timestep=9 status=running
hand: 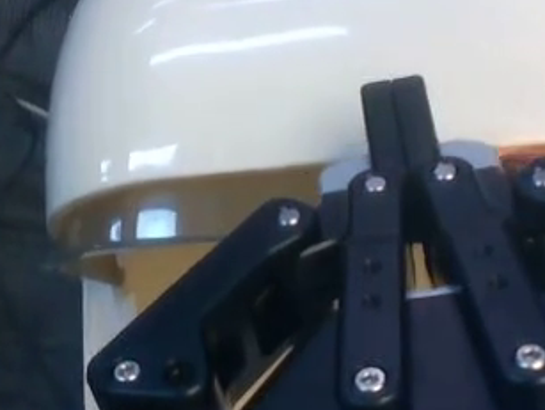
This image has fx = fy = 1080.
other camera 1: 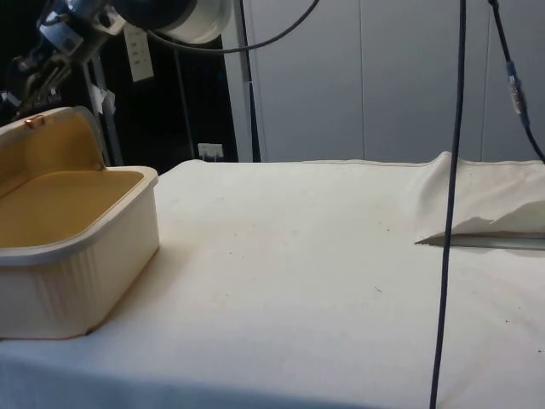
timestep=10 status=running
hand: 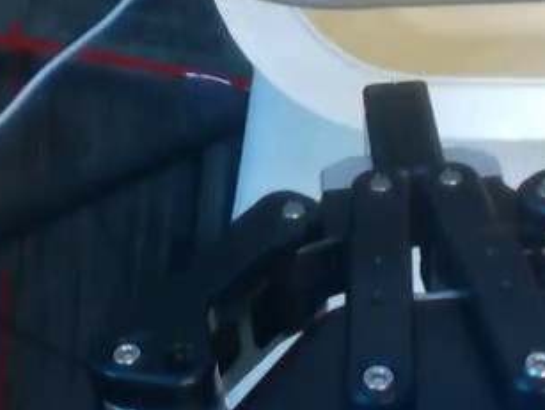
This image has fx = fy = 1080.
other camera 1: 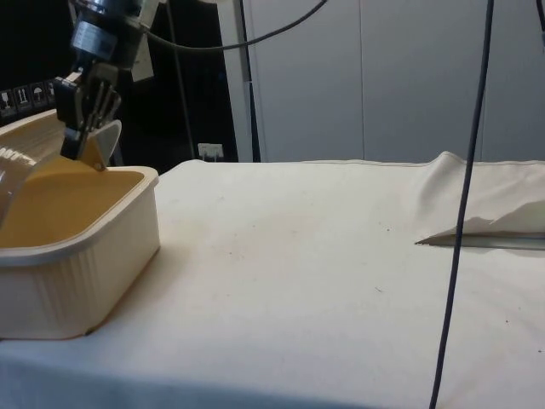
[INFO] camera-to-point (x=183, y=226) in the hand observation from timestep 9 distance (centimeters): 29.4
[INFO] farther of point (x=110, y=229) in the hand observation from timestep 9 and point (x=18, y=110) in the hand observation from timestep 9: point (x=18, y=110) in the hand observation from timestep 9
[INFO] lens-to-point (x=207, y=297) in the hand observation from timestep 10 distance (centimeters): 16.9
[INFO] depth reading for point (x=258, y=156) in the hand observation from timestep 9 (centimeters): 28.2
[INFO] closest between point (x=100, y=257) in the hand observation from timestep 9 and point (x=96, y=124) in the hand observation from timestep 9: point (x=96, y=124) in the hand observation from timestep 9
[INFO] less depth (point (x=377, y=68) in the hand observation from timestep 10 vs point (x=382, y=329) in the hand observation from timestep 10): point (x=382, y=329) in the hand observation from timestep 10
